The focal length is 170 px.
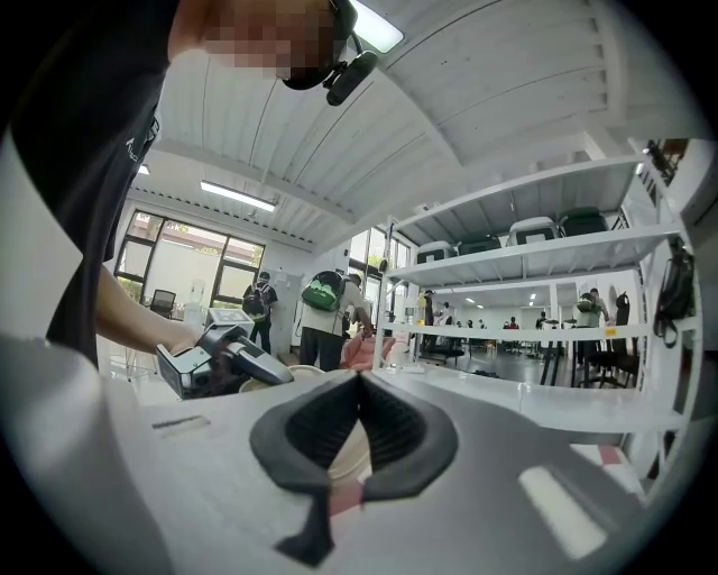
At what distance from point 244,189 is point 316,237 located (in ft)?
7.274

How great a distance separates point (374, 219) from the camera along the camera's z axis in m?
2.867

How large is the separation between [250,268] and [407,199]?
406.2 cm

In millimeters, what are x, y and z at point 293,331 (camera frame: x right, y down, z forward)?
(-1590, 1076, 3809)

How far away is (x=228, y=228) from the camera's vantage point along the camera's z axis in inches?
137.40

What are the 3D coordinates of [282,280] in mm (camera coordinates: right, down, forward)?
(-1837, -156, 3778)

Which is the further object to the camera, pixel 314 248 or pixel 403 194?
pixel 314 248

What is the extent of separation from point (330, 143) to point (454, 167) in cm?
152.5

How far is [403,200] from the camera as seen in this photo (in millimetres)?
2280

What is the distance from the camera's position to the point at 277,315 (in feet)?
11.668

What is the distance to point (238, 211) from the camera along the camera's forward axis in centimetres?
324.6

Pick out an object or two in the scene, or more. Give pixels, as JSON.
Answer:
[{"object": "white shelving rack", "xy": [527, 271]}]

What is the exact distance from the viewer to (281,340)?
353.4 centimetres

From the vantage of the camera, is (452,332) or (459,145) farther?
(459,145)

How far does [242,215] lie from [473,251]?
4.555 m

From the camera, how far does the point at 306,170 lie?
2.136 m

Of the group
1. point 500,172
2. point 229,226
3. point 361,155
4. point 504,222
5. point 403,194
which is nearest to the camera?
point 504,222

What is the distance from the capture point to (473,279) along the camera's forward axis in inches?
51.64
